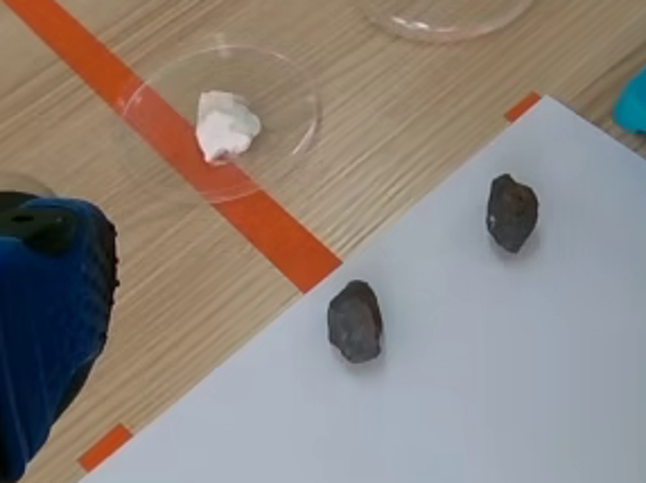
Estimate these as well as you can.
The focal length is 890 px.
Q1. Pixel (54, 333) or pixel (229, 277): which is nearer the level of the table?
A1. pixel (229, 277)

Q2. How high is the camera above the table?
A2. 29.2 cm

